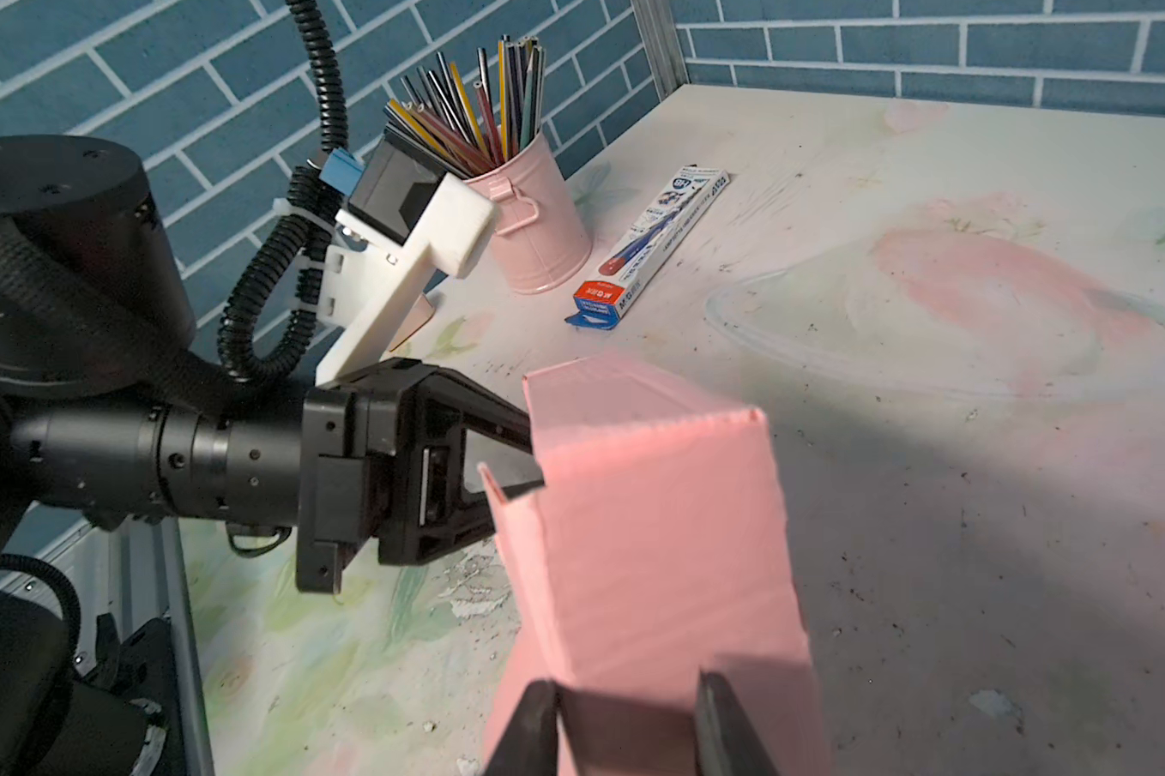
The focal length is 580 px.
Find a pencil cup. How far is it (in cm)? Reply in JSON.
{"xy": [538, 247], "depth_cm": 51.8}
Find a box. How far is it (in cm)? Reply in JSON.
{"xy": [612, 286], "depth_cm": 48.2}
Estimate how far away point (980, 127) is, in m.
0.474
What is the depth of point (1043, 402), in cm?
30.6
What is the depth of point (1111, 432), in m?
0.283
